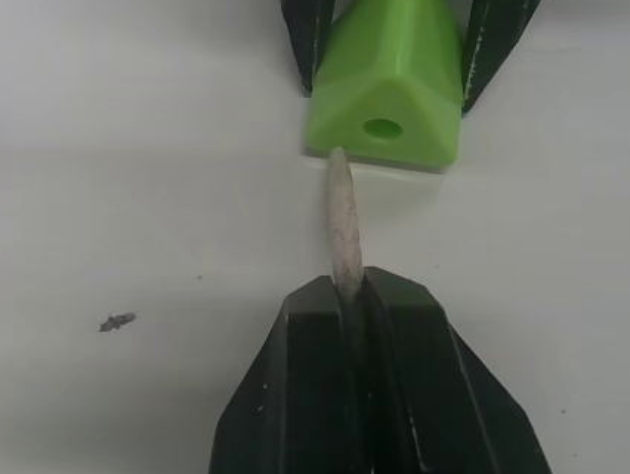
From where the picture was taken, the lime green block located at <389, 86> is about 0.103 m away.
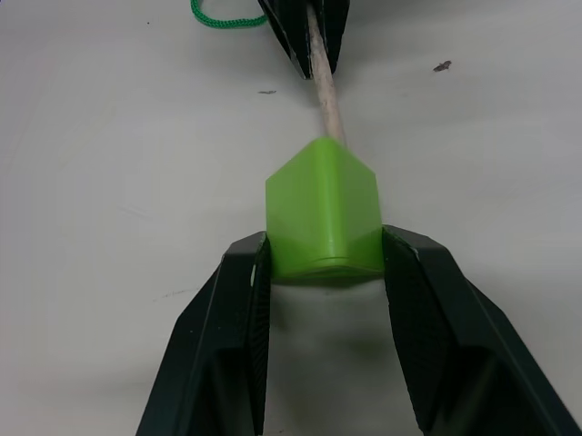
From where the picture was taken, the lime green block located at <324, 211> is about 0.082 m away.
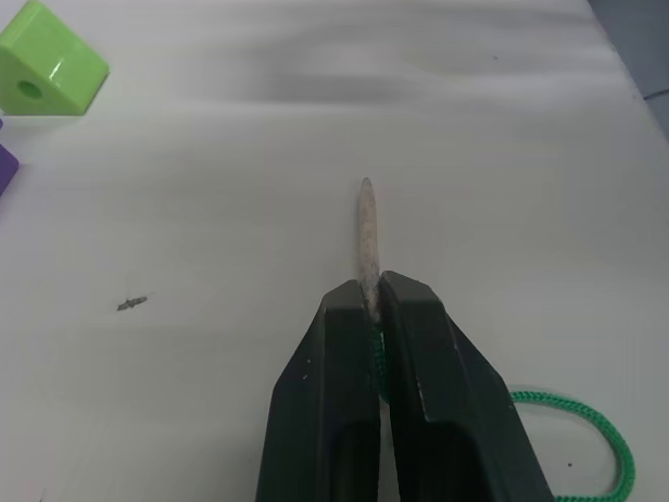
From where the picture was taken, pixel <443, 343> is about 0.070 m away.
